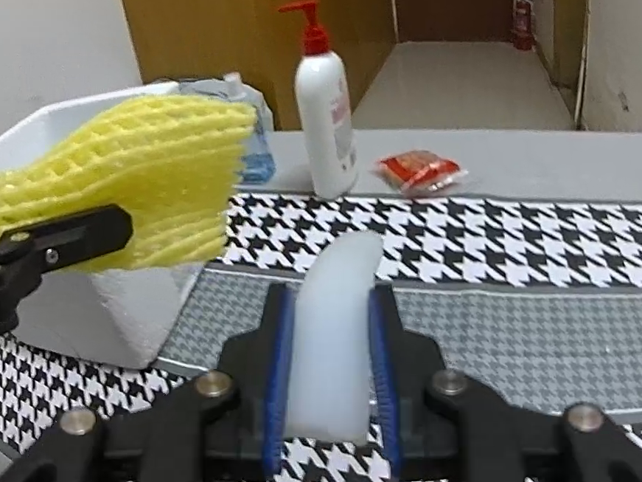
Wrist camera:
With respect to the red snack packet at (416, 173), where is the foam box at (113, 316) in depth from the camera: farther or closer?
(1) farther
(2) closer
2
In the image, is the foam box at (113, 316) up or down from the red snack packet?
(1) up
(2) down
2
In this image, would the foam box at (113, 316) be right or left of the red snack packet?
(1) right
(2) left
2
